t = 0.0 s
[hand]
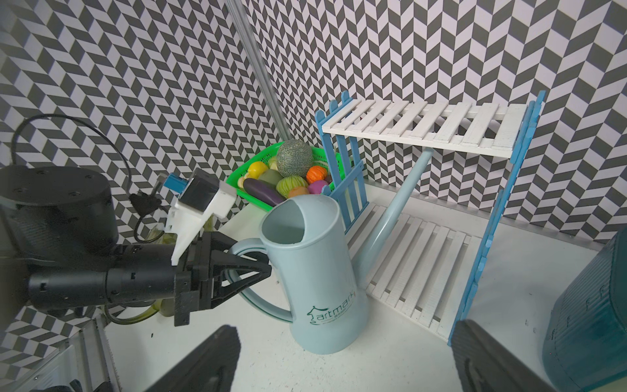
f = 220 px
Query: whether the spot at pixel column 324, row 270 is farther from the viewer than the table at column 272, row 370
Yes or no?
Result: no
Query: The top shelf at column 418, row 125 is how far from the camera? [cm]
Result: 29.2 cm from the camera.
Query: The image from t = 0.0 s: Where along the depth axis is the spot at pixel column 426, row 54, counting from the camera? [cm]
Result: Roughly 40.3 cm from the viewpoint.
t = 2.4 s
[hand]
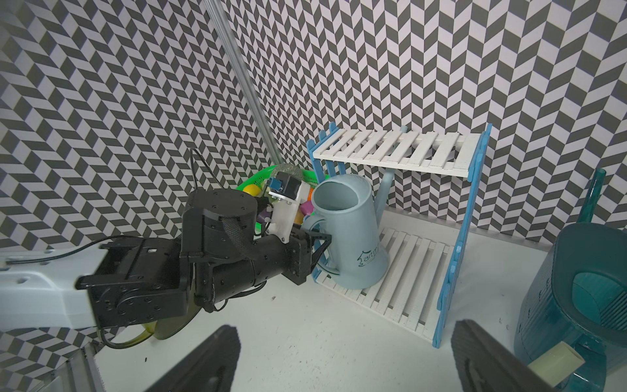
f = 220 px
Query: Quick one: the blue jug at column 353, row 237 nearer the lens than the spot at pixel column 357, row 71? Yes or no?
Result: yes
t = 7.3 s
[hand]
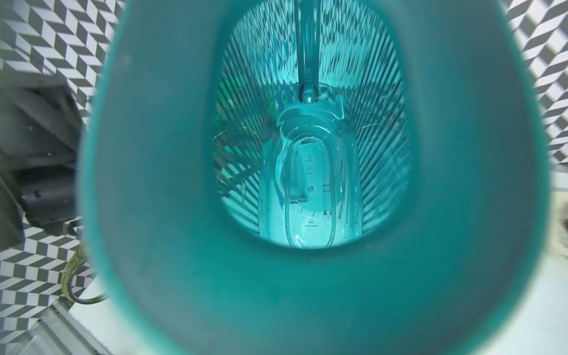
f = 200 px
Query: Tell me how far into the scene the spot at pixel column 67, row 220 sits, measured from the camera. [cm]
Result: It's roughly 19.9 cm from the lens.
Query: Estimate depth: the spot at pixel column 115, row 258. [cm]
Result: 7.5 cm.
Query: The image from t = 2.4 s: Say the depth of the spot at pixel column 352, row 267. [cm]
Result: It's about 40.5 cm away.
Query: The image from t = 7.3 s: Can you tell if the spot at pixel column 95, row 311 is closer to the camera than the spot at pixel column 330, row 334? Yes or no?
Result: no
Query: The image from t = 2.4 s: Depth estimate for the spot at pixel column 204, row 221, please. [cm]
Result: Somewhere near 22.1 cm.
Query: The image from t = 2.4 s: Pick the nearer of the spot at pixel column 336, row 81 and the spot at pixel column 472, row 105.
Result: Pretty sure it's the spot at pixel column 472, row 105.
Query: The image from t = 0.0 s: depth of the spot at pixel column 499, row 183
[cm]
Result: The camera is 45.8 cm from the spot at pixel column 499, row 183.
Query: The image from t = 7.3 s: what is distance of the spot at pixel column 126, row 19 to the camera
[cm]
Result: I'd say 8.6 cm.
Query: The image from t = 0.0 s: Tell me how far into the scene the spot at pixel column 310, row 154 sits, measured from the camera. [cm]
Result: That's 62.9 cm.
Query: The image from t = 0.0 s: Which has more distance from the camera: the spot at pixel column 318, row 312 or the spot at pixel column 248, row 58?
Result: The spot at pixel column 248, row 58 lies farther out.
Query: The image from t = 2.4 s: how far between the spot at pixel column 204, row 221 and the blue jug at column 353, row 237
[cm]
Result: About 22.6 cm, straight-line.
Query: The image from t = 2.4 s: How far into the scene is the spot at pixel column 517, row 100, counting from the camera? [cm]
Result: That's 37.6 cm.
